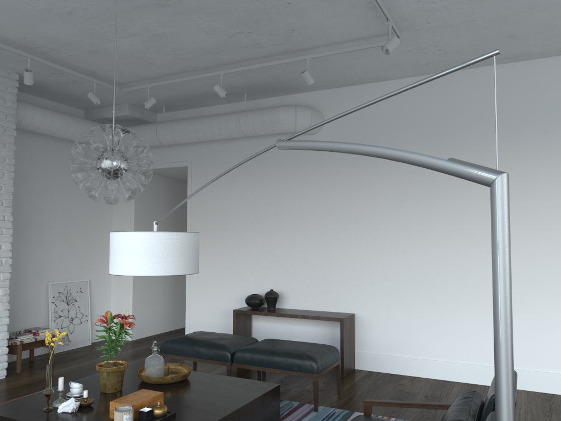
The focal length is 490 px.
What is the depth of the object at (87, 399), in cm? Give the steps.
Endpoints: (86, 389), (86, 407)
Physical span ≈ 10.7 cm
Apparent span = 407 - 389 = 18 px
Depth = focal length * physical span / apparent span = 490 * 10.7 / 18 = 291.3 cm
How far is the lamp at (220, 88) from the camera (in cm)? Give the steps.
Endpoints: (220, 74), (225, 96)
Physical span ≈ 23.2 cm
Apparent span = sqrt((225 - 220)^2 + (96 - 74)^2) = 23 px
Depth = focal length * physical span / apparent span = 490 * 23.2 / 23 = 494.3 cm
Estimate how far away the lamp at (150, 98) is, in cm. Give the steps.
Endpoints: (150, 87), (144, 107)
Physical span ≈ 23.1 cm
Apparent span = sqrt((150 - 144)^2 + (107 - 87)^2) = 21 px
Depth = focal length * physical span / apparent span = 490 * 23.1 / 21 = 539.0 cm
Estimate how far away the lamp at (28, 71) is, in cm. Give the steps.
Endpoints: (28, 58), (28, 85)
Physical span ≈ 25.7 cm
Apparent span = 85 - 58 = 27 px
Depth = focal length * physical span / apparent span = 490 * 25.7 / 27 = 466.4 cm
